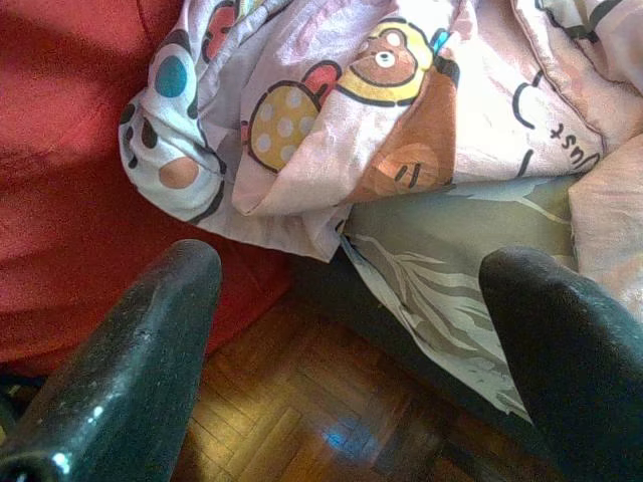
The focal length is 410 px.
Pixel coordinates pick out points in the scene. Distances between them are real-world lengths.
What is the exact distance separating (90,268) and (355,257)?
254 millimetres

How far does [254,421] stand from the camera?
1.984ft

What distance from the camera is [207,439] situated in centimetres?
58.9

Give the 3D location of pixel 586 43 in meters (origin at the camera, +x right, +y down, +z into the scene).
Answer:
(0.187, -0.139, 0.281)

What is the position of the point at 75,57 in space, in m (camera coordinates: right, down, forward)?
(-0.154, -0.117, 0.257)

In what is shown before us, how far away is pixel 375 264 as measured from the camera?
0.412 metres

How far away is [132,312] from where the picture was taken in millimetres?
68

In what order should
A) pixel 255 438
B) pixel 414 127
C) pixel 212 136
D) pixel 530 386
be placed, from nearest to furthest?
pixel 530 386 < pixel 414 127 < pixel 212 136 < pixel 255 438

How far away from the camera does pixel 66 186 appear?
1.002 feet

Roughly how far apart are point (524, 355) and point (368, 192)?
20.2 cm

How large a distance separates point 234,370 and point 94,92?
465mm

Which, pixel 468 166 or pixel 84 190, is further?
pixel 84 190

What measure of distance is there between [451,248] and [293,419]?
41.3cm

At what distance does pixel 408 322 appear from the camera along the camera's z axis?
1.425ft

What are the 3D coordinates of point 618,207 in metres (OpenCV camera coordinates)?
(0.197, -0.023, 0.265)

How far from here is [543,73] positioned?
0.945 ft

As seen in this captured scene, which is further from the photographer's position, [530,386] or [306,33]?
[306,33]

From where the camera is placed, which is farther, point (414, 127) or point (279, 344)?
point (279, 344)

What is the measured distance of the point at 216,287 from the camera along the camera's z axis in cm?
9.6

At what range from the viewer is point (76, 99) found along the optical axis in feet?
0.889

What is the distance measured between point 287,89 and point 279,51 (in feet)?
0.104

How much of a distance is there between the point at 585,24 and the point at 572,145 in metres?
0.088

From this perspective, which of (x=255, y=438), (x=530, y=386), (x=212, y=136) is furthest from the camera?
(x=255, y=438)
